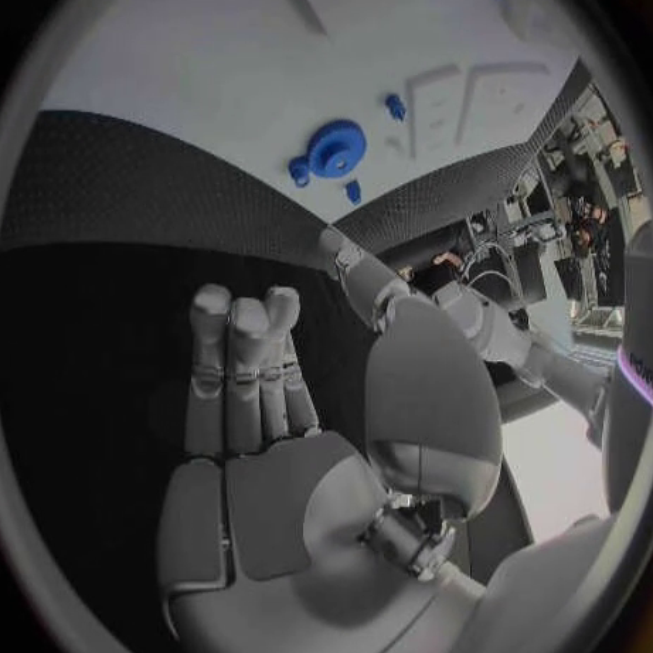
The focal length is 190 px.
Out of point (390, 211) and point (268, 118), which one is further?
point (390, 211)

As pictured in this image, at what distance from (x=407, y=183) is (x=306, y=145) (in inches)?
7.66

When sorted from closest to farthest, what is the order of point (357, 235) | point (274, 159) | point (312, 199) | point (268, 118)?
1. point (268, 118)
2. point (274, 159)
3. point (312, 199)
4. point (357, 235)

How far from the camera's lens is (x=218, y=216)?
0.199 metres

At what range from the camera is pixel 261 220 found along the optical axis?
24.7 cm

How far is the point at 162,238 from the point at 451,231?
142.1 cm

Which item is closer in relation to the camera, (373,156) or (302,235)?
(373,156)

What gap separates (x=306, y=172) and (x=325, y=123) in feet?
0.137

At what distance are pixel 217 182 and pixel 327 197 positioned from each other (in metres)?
0.151

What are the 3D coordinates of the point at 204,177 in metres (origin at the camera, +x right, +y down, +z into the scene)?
(-0.114, -0.113, 0.137)

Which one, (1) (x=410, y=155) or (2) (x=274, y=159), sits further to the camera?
(1) (x=410, y=155)

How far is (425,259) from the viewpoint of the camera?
4.304 ft

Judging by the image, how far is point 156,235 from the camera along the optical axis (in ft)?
0.544

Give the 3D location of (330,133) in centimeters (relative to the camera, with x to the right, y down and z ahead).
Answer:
(0.4, -13.1, 13.1)

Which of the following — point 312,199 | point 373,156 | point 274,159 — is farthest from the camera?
point 312,199

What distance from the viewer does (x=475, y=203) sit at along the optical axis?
39.4 centimetres

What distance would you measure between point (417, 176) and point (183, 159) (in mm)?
304

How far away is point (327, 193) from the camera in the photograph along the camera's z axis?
9.41 inches

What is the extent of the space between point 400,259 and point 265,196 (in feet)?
4.237

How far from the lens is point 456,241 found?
110.9 cm

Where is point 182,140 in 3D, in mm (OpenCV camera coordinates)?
(-108, -113, 92)

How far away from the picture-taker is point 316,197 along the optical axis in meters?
0.240

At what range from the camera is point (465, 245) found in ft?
3.839
